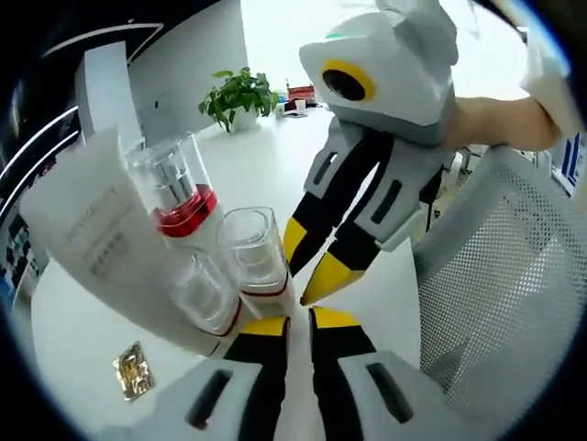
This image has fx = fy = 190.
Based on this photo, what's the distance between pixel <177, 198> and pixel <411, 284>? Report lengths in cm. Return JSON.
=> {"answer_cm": 21.9}
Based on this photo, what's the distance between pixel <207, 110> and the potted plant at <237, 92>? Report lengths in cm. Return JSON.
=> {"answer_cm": 19.4}
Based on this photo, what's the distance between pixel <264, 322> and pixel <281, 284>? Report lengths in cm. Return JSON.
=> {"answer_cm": 2.6}
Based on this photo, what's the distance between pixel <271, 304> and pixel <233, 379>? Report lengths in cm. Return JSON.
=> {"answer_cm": 6.3}
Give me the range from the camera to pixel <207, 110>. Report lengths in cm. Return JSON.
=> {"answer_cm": 76.7}
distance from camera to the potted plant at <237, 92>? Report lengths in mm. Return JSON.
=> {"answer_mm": 686}
